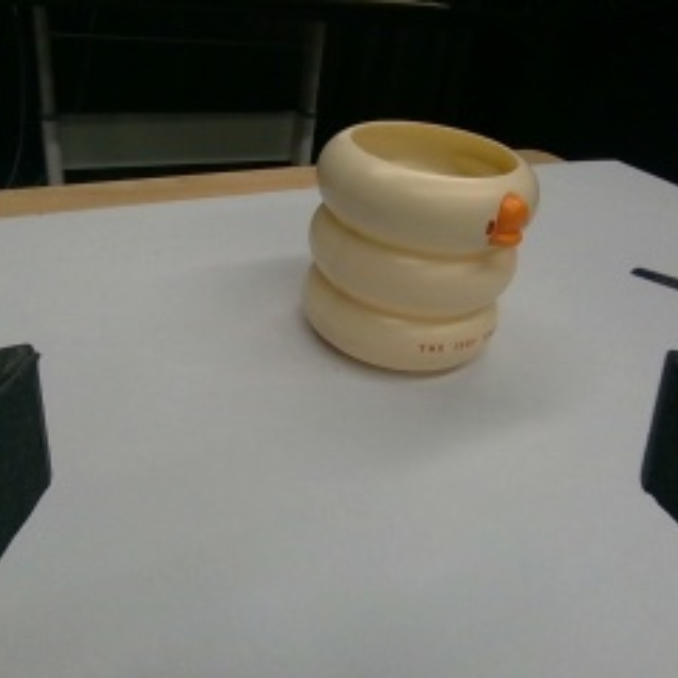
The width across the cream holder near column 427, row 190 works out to 4 in.
